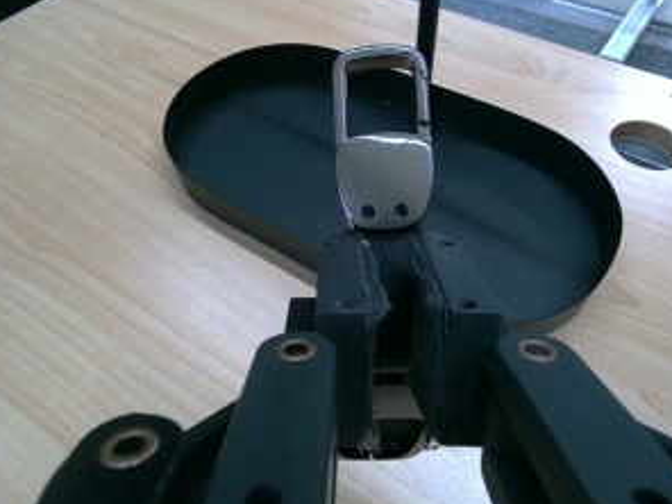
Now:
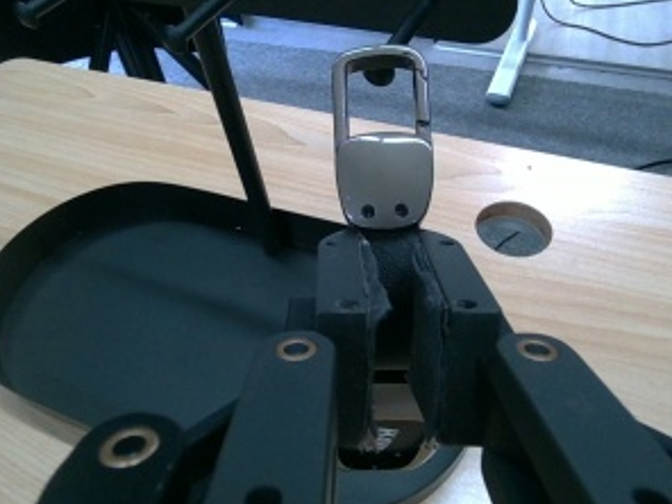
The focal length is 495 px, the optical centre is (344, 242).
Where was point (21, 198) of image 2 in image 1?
[190, 50]
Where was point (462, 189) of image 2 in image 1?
[599, 103]
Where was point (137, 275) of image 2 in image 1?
[294, 127]
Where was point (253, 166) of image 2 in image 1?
[433, 31]
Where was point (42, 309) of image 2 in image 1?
[212, 140]
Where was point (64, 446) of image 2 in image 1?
[232, 244]
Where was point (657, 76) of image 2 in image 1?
out of view
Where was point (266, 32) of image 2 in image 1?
out of view
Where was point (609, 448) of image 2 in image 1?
on the gripper
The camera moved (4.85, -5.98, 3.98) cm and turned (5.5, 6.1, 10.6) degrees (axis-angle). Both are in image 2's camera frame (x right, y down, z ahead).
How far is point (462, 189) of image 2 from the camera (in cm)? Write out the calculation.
Match in image 1: (599, 103)
Lens distortion: small
Without the rotation = (599, 103) rotated by (-5.5, -6.1, -10.6) degrees = (507, 121)
Parallax in y = 121 - 189 = -68 px
Pixels from centre = 121 - 242 = -121 px
Depth = (focal length × move down - pixels from centre × move ahead) / parallax = (495 × (-5.98) - (-121) × 3.98) / (-68) = (-2960.1 - (-481.58)) / (-68) = -2478.52 / (-68) = 36.4 cm
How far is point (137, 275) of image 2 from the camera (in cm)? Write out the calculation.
Match in image 1: (294, 127)
Lens distortion: small
Without the rotation = (294, 127) rotated by (-5.5, -6.1, -10.6) degrees = (225, 190)
Parallax in x = 225 - 137 = 88 px
Pixels from centre = 225 - 344 = -119 px
Depth = (focal length × move right - pixels from centre × move ahead) / parallax = (495 × 4.85 - (-119) × 3.98) / 88 = (2400.75 - (-473.62)) / 88 = 2874.37 / 88 = 32.7 cm
